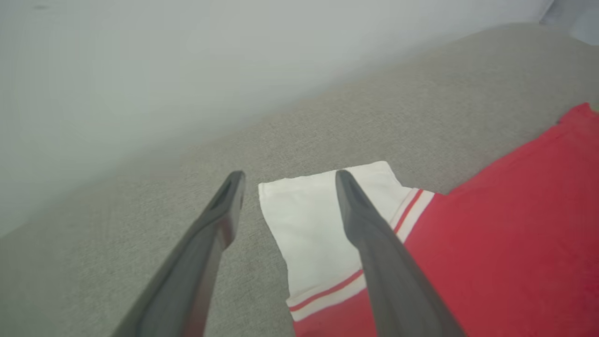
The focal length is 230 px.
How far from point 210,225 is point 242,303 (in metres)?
0.148

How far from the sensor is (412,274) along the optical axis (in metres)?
0.061

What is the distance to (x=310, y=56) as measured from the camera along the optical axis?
0.447 metres

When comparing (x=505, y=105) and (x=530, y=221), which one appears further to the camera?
(x=505, y=105)

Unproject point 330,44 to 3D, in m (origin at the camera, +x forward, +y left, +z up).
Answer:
(0.448, -0.062, 0.229)

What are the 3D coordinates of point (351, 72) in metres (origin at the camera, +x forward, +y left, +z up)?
(0.525, -0.120, 0.204)

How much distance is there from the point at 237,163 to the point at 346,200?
216mm

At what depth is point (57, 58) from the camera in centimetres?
27.2

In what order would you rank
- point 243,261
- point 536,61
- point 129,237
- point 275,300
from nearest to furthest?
point 275,300 < point 243,261 < point 129,237 < point 536,61

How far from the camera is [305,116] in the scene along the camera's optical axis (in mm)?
327

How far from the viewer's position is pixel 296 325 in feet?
0.570

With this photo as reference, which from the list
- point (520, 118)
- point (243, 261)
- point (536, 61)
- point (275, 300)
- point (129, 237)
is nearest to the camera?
point (275, 300)

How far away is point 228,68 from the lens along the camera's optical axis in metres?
0.387

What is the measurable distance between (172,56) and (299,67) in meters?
0.223

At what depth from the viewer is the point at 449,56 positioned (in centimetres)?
38.2

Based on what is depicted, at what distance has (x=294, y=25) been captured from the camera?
0.389 metres

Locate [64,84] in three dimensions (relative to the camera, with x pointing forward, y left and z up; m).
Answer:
(0.296, 0.316, 0.104)

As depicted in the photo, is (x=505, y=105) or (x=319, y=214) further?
(x=505, y=105)

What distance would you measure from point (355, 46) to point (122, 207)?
1.607 ft

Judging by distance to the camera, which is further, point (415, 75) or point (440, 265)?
point (415, 75)

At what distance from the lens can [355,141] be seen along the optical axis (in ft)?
0.922

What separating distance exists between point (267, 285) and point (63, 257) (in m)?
0.225

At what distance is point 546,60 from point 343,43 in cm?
34.4
